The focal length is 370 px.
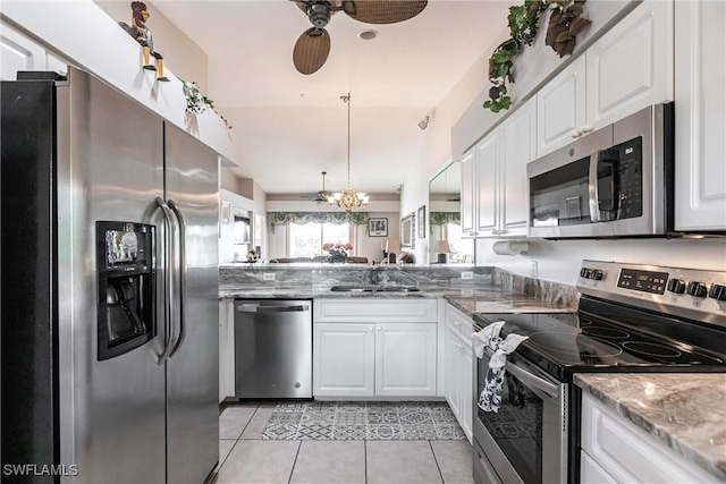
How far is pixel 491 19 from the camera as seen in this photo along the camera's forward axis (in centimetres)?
266

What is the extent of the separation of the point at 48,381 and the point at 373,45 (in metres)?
3.01

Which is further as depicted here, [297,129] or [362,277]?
[297,129]

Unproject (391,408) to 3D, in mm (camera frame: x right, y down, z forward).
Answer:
(224, 1291, 2832)

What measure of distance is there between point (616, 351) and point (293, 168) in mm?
7436

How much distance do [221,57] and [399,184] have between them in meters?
6.54

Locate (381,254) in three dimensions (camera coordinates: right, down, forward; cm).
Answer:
(56, 37, 1086)

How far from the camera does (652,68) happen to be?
42.8 inches

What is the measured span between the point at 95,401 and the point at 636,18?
2.01m

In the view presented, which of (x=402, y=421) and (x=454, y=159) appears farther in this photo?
(x=454, y=159)

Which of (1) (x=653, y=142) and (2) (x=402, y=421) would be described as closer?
(1) (x=653, y=142)

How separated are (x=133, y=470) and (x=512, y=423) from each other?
1.38m

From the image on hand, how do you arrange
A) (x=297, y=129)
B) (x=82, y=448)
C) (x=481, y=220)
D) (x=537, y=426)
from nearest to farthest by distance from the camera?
(x=82, y=448) < (x=537, y=426) < (x=481, y=220) < (x=297, y=129)

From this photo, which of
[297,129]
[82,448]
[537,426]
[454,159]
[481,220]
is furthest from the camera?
[297,129]

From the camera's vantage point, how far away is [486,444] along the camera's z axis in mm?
1737

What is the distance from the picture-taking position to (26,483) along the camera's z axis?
3.28 feet

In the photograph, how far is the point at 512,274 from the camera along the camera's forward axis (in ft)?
9.42

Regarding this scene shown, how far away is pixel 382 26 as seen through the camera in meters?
2.74

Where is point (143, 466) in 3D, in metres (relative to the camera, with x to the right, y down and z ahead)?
(-0.77, 0.79, 1.29)

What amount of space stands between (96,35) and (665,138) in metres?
2.14

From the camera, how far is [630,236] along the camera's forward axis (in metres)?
1.22

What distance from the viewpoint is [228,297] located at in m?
2.88

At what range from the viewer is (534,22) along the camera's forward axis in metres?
1.66
